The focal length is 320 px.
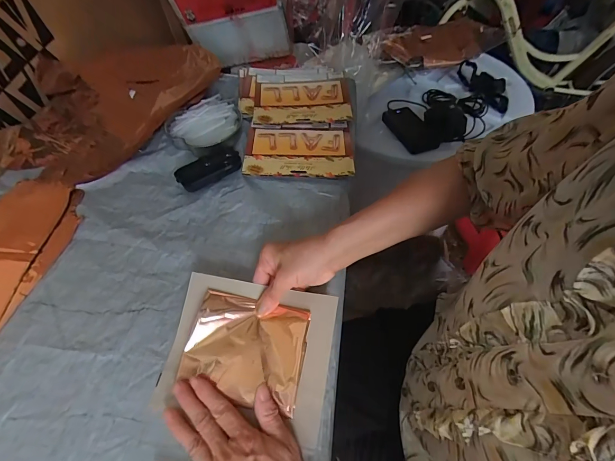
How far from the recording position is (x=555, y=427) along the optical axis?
0.207m

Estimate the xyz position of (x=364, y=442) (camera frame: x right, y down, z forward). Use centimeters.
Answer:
(8.5, 31.9, 47.6)

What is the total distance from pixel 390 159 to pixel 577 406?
606 millimetres

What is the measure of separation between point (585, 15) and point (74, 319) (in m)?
2.641

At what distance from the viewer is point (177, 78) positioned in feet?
2.184

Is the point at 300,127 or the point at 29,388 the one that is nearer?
the point at 29,388

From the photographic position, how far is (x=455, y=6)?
4.330ft

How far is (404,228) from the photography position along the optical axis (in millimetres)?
411

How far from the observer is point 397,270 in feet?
3.192

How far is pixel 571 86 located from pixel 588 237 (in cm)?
176.8

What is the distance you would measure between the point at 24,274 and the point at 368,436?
550 mm

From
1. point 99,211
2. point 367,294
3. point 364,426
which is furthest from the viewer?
point 367,294

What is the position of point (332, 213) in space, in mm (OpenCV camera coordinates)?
(41, -28, 518)

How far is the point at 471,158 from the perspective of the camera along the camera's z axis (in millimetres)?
388

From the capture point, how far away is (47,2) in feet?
2.604

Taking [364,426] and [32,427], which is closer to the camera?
[32,427]

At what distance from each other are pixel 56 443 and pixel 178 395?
0.131 meters

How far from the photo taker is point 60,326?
411mm

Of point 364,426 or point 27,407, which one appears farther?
point 364,426

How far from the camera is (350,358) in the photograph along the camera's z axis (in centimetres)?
53.3

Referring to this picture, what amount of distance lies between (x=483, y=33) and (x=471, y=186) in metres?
0.788

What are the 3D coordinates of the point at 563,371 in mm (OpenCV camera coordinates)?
(170, 94, 210)

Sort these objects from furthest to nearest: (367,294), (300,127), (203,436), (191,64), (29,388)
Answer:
1. (367,294)
2. (191,64)
3. (300,127)
4. (29,388)
5. (203,436)
